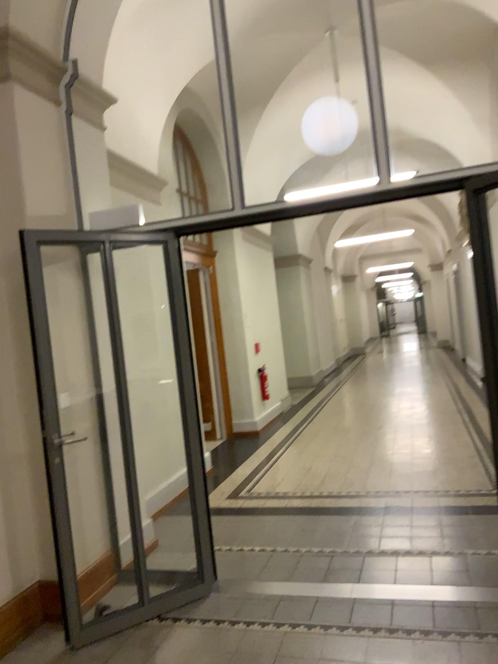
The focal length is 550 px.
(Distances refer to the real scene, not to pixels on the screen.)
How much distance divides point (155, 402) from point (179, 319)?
68.7 inches

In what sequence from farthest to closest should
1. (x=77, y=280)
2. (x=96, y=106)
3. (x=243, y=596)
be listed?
(x=96, y=106), (x=77, y=280), (x=243, y=596)

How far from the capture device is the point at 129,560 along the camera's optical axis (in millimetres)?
3486

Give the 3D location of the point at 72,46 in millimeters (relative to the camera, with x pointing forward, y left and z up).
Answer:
(3529, 1117, 1772)

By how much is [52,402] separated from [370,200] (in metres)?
2.00

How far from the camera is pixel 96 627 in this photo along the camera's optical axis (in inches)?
112

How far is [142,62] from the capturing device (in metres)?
4.94

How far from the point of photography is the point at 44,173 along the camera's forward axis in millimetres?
3262

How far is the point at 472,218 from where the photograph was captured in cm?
269

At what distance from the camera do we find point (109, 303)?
3.02 m

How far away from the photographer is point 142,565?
313 centimetres

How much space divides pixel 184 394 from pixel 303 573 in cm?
127

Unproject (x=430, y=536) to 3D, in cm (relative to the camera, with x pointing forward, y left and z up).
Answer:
(365, -121, -140)

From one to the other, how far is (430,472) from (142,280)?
2986 mm

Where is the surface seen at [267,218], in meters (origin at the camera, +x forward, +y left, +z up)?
(3.18, -0.11, 0.61)

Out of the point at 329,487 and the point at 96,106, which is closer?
the point at 96,106

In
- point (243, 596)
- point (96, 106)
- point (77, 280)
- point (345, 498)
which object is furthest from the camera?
point (345, 498)

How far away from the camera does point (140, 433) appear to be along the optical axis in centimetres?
457

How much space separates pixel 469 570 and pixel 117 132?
4.11 meters

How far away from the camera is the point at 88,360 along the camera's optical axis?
3.41 m

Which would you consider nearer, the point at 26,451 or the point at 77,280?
the point at 26,451

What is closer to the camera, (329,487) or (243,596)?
(243,596)

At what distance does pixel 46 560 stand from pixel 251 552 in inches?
50.7
